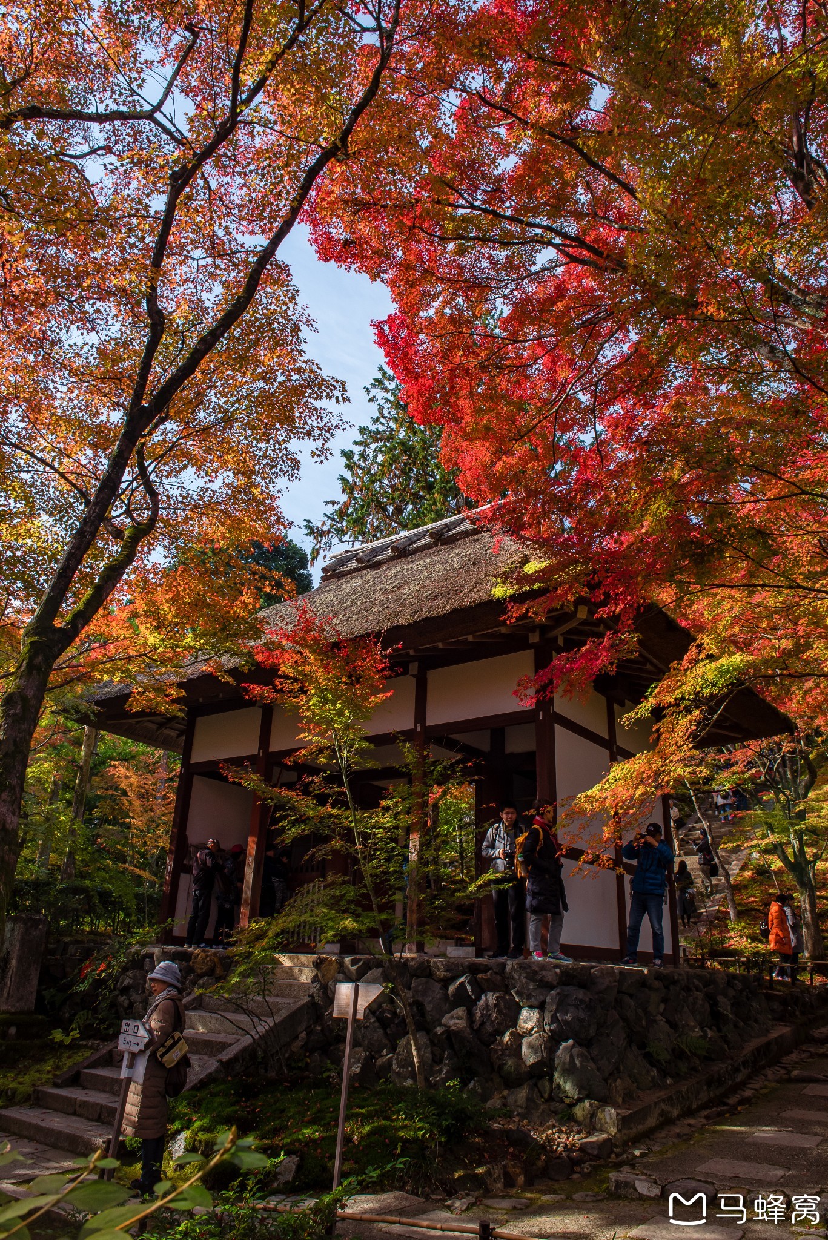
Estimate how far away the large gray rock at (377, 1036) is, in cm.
645.7
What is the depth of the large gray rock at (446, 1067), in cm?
605.9
